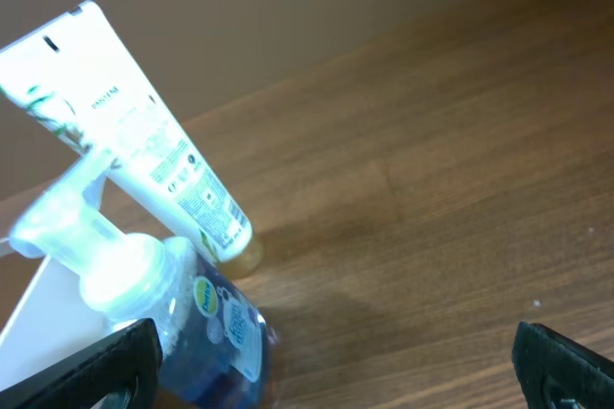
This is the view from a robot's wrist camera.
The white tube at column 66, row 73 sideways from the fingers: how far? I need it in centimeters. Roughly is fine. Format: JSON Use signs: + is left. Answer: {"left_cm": 16}
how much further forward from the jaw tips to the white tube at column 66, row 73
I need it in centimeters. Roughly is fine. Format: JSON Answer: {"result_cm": 14}
